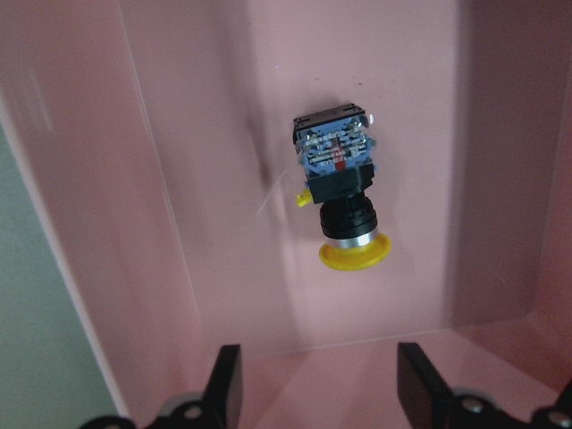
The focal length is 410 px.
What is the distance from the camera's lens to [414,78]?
206 millimetres

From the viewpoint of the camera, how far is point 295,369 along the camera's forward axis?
0.876 feet

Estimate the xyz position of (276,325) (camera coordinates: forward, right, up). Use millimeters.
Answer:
(267, -10, -74)

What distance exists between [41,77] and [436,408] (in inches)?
6.03

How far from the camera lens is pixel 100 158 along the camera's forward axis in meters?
0.16

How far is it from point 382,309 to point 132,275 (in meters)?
0.16

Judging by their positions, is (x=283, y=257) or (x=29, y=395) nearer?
(x=283, y=257)

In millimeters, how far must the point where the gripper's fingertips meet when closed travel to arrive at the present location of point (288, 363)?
120

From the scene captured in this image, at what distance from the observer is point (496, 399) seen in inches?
4.45

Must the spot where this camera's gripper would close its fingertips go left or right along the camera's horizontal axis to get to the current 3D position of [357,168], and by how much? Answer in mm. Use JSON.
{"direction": "right", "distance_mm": 20}

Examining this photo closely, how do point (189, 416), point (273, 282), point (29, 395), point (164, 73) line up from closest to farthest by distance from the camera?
1. point (189, 416)
2. point (164, 73)
3. point (273, 282)
4. point (29, 395)

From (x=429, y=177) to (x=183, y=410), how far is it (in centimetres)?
17.4

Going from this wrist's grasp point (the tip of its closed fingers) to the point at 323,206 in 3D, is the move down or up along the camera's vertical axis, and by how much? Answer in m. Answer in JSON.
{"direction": "up", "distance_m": 0.063}

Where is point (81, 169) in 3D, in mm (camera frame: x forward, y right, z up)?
(144, -73, 15)

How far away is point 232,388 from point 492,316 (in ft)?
0.70

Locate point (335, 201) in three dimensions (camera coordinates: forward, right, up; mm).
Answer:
(204, 22, 5)

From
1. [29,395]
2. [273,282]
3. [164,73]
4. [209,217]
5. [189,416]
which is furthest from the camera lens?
[29,395]

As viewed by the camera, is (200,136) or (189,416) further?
(200,136)

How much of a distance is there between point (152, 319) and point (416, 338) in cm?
17.5

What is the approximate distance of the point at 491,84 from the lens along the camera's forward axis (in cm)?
20.9

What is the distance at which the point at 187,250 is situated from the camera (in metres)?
0.24

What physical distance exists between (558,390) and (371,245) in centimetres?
14.2

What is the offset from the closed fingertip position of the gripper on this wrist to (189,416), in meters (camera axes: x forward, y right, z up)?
(-0.050, -0.038, 0.006)

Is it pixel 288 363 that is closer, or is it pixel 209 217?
pixel 209 217

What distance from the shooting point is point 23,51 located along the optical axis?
0.12 meters

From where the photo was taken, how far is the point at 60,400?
0.946ft

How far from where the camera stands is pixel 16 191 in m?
0.22
